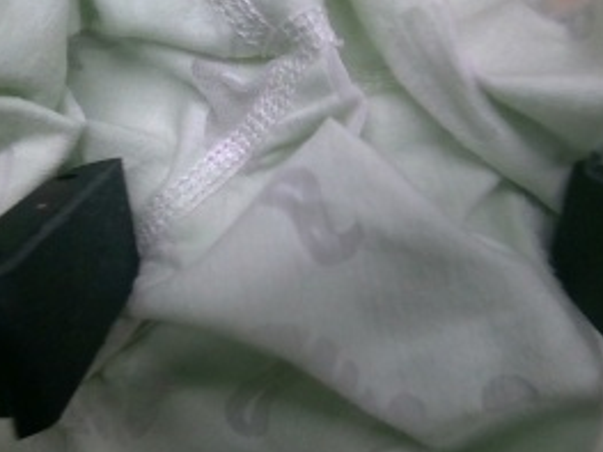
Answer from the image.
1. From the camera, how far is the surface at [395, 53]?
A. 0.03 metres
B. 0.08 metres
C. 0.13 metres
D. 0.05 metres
B
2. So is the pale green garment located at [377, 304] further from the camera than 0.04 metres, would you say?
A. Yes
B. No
A
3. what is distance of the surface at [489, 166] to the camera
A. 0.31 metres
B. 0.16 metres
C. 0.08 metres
C
